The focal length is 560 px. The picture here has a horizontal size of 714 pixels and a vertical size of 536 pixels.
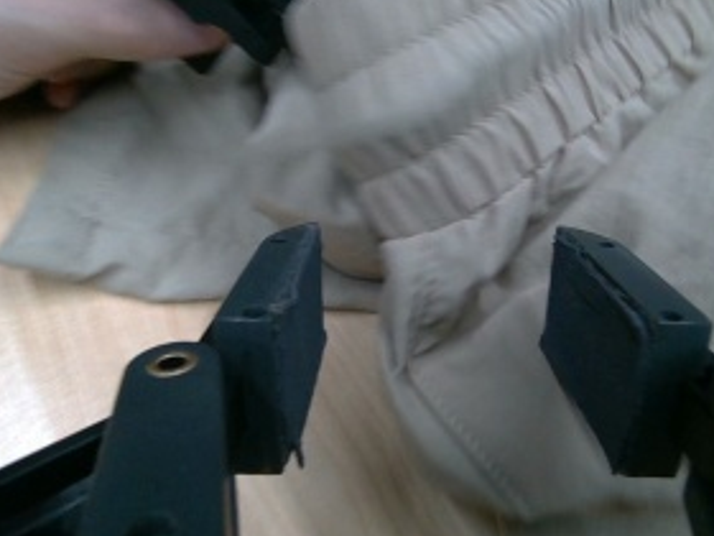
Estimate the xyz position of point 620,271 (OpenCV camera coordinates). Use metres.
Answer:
(0.041, 0.001, 0.084)

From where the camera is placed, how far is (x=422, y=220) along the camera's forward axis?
0.15m

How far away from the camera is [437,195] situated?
0.15 metres

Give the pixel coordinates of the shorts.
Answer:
(516,368)

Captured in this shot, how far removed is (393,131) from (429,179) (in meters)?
0.02

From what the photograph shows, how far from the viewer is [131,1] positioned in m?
0.15

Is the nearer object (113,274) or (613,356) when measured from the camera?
(613,356)

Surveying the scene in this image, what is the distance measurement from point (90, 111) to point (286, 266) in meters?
0.14

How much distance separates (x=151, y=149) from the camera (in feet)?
0.61

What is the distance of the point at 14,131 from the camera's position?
18.6 centimetres

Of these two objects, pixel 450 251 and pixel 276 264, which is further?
pixel 450 251

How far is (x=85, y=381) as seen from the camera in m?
0.14

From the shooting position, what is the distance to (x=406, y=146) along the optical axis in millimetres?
147

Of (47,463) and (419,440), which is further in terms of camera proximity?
(419,440)

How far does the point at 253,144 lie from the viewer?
7.27 inches

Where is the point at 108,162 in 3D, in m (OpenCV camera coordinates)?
(-0.079, -0.034, 0.181)

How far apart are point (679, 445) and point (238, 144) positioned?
0.510 feet
